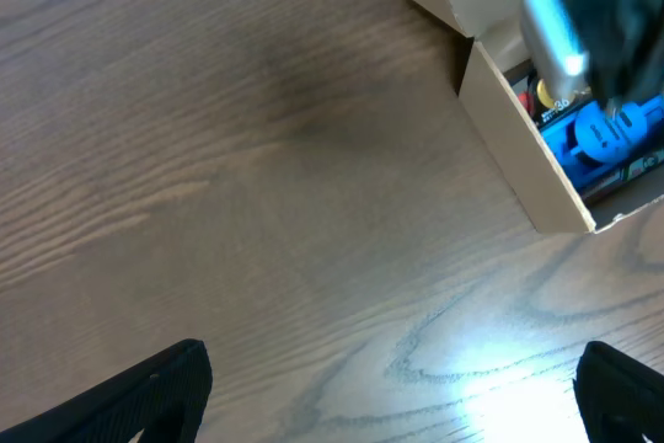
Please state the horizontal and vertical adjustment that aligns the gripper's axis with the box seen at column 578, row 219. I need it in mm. Right 110 millimeters; down 28 millimeters.
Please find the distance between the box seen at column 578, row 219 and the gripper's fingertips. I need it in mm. Approx. 177 millimeters.
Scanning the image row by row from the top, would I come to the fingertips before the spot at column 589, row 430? Yes.
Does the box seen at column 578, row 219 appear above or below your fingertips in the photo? Above.
